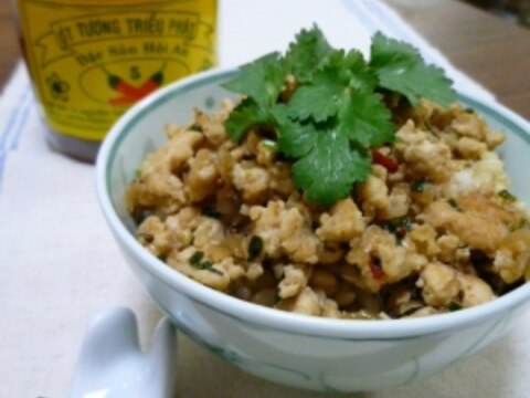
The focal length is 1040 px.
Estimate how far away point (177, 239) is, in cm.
28.6
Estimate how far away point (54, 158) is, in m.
0.394
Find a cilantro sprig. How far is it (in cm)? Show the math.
Pixel: (331, 105)
Edges: (228, 132), (446, 79)
Apparent size = √((446 − 228)² + (132 − 79)²) = 224 px
True size ≈ 6.3 cm
Distance from the camera = focal length × true size ÷ apparent size = 1040 × 6.3 ÷ 224 = 29.2 cm
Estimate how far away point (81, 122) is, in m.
0.383
